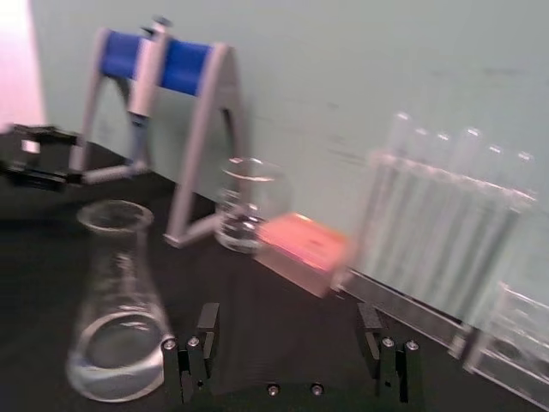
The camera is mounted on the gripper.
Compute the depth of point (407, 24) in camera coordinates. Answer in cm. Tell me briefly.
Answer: Point (407, 24) sits 37 centimetres from the camera.
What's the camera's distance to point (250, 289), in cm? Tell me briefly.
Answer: From where the picture was taken, point (250, 289) is about 42 centimetres away.
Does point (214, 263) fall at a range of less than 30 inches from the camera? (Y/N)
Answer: Y
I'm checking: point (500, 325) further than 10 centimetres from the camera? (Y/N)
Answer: Y
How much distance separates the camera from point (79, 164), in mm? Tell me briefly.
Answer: The camera is separated from point (79, 164) by 598 millimetres.
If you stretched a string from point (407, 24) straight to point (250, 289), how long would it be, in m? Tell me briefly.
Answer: Going straight from point (407, 24) to point (250, 289) covers 0.36 metres.
